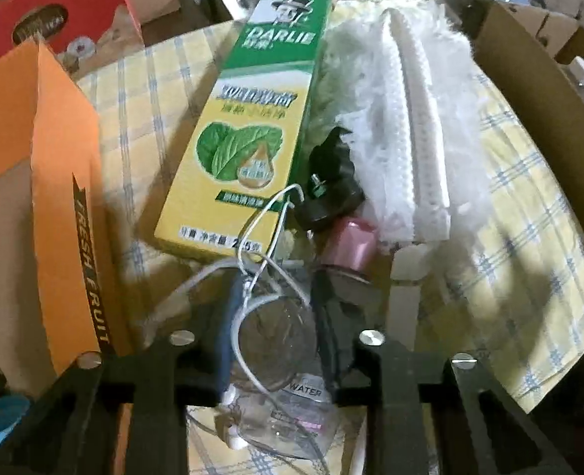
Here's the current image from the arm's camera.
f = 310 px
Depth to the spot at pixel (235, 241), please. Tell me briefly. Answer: Depth: 0.13 metres.
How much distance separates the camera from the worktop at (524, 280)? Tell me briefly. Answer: The depth is 0.17 metres.
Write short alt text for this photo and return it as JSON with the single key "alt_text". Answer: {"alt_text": "A gripper's two dark fingers over a checked surface cluttered with boxes, a clear bottle and a white cord."}
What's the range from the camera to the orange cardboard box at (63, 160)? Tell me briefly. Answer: It's roughly 0.12 metres from the lens.
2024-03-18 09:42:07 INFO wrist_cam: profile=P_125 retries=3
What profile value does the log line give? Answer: The log line gives the profile as P_125.
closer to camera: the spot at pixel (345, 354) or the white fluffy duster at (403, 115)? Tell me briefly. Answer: The spot at pixel (345, 354) sits closer.
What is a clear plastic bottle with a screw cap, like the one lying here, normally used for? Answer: It is normally used for holding and carrying a drink.
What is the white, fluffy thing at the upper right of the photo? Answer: It looks like a fluffy duster.
